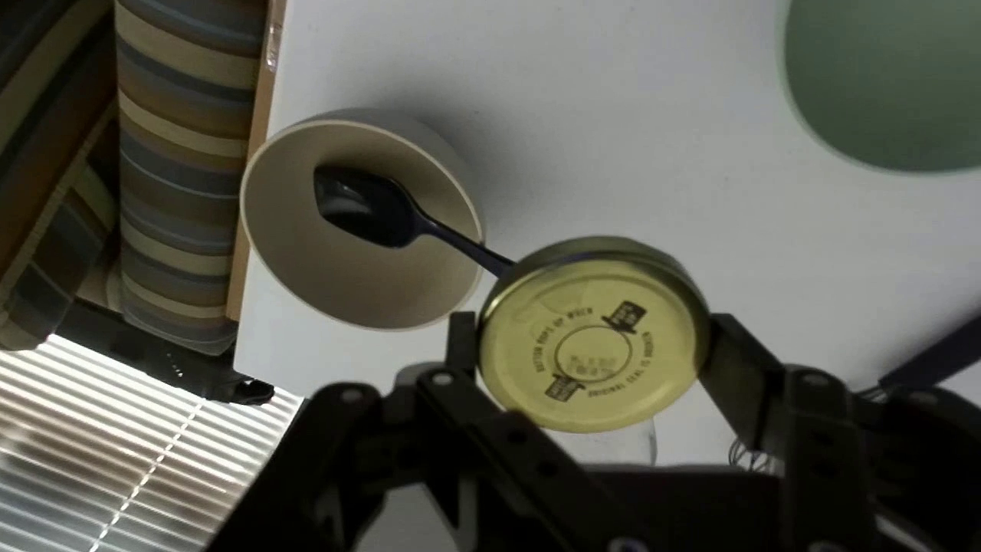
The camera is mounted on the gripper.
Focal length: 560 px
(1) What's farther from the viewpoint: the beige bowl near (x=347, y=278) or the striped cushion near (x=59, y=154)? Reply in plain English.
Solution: In terms of distance to the camera, between the beige bowl near (x=347, y=278) and the striped cushion near (x=59, y=154) the larger belongs to the striped cushion.
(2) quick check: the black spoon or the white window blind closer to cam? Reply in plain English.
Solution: Between the black spoon and the white window blind, the one closer to the camera is the black spoon.
